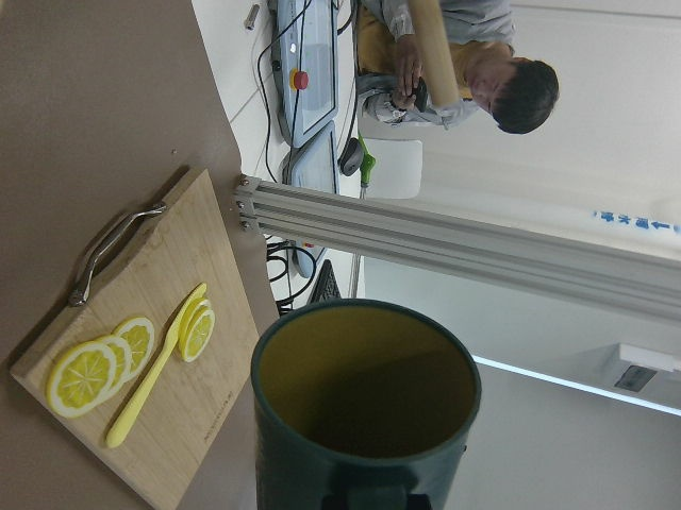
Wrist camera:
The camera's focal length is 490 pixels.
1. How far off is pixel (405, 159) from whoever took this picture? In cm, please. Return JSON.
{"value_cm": 222.8}
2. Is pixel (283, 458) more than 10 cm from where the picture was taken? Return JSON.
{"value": true}
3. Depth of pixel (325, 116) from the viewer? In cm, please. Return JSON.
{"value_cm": 99.0}
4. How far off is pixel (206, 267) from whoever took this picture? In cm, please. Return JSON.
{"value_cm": 51.8}
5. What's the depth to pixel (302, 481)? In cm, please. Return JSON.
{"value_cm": 16.0}
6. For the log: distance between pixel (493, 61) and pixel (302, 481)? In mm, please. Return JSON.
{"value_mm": 1588}
